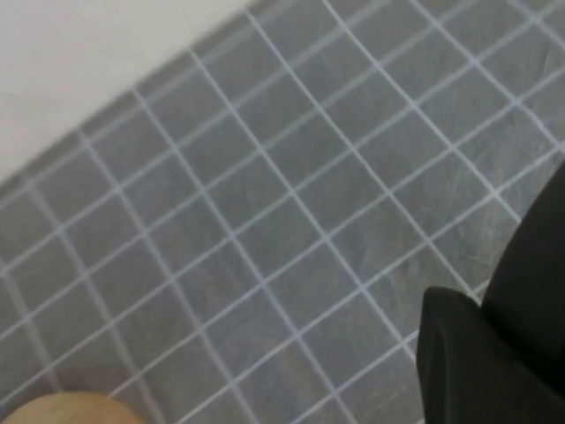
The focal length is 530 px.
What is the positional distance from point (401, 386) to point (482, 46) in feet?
0.708

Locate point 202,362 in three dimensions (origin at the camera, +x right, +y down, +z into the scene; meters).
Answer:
(-0.043, 0.083, 0.311)

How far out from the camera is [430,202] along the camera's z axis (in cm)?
31.5

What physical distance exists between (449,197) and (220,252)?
14.1 centimetres

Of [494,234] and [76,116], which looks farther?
[76,116]

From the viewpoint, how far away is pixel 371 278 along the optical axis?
307 millimetres

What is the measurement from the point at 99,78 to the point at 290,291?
19.9 cm

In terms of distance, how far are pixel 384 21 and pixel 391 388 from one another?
23.6 centimetres

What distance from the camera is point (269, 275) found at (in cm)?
32.1

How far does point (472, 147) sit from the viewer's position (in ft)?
1.050

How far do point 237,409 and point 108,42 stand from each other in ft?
0.807

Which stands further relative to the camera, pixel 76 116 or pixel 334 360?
pixel 76 116

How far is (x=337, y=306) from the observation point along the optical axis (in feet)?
1.007

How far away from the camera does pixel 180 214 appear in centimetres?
34.5

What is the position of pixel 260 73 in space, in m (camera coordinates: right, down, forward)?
(-0.011, -0.099, 0.367)

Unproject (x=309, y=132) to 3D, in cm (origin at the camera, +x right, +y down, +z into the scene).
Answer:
(2.1, -5.6, 34.6)

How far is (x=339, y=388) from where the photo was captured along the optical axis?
294mm

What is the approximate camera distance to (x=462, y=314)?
101mm

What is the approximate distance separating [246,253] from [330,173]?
0.072 meters

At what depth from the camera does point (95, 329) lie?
0.330 m
